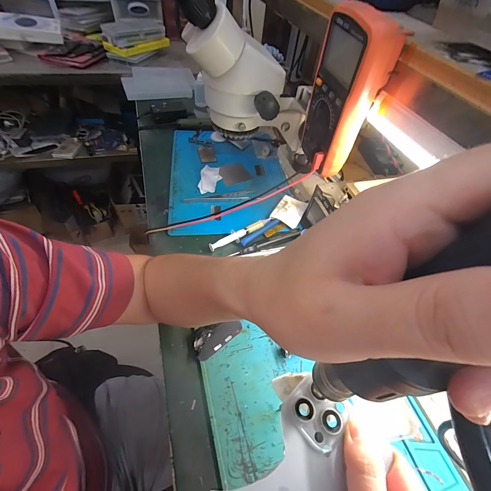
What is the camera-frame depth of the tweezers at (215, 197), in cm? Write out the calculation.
Edge pixels: (183, 202), (254, 194)
Physical size across the line of sight: about 14.5 cm
Size in the image = sqrt((254 - 183)^2 + (202 - 194)^2) = 71 px
Focal length: about 260 px
Distance = focal length * physical size / size in the image = 260 * 14.5 / 71 = 53.1 cm
